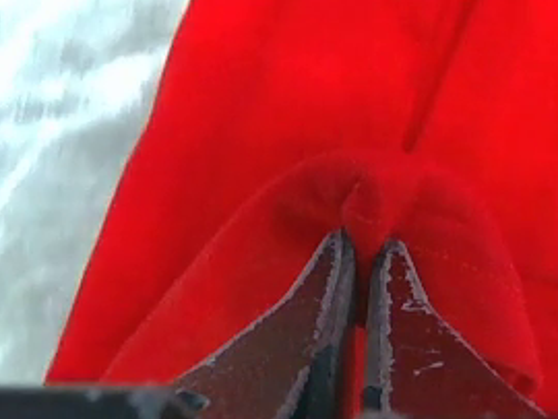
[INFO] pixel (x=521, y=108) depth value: 0.253 m
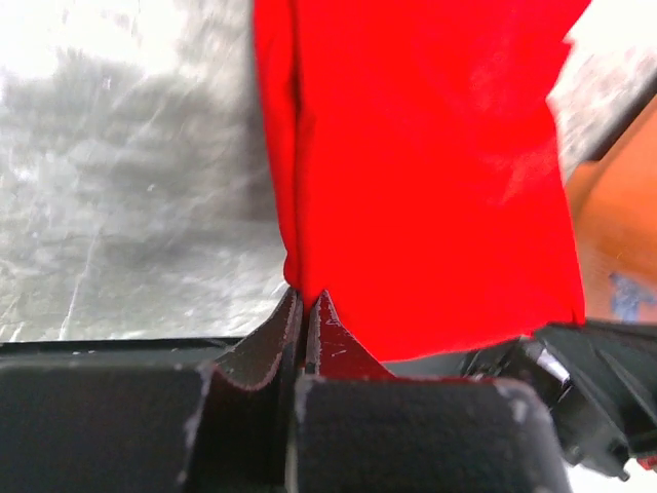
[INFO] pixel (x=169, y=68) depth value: 0.157 m
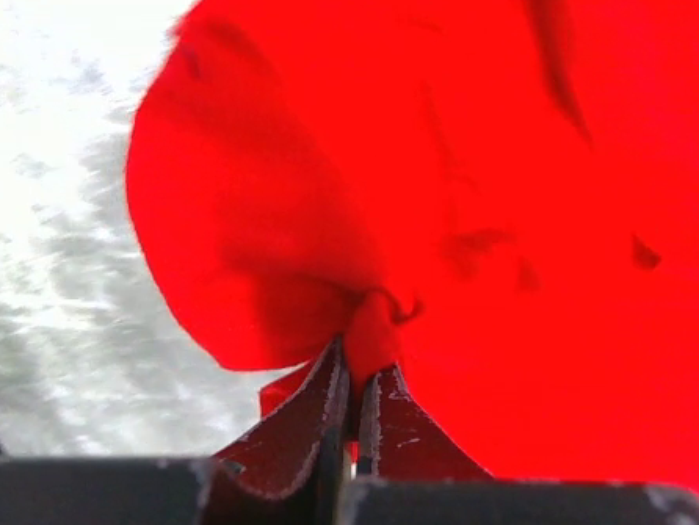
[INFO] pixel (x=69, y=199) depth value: 0.209 m
